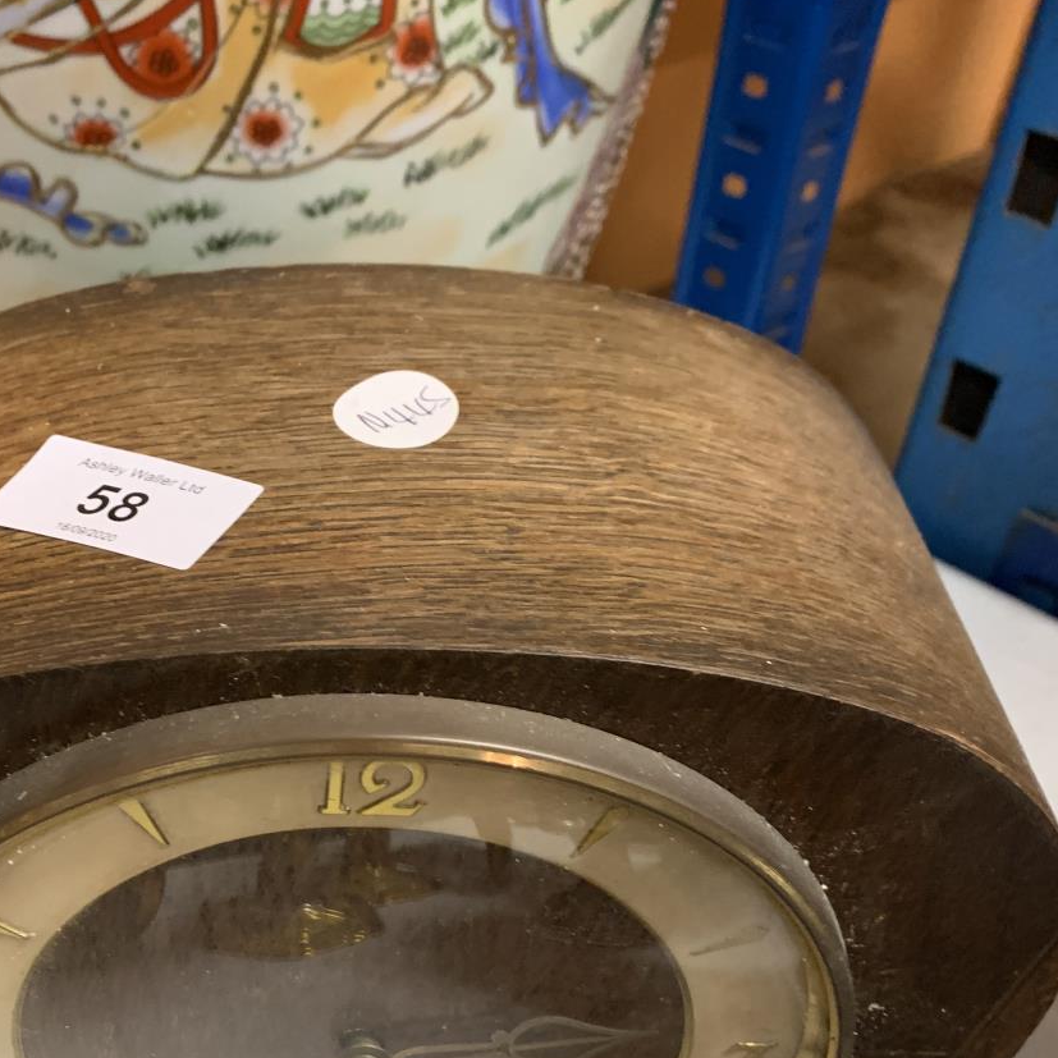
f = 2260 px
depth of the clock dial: 414 millimeters
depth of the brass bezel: 358 millimeters
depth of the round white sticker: 398 millimeters
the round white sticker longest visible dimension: 22 millimeters
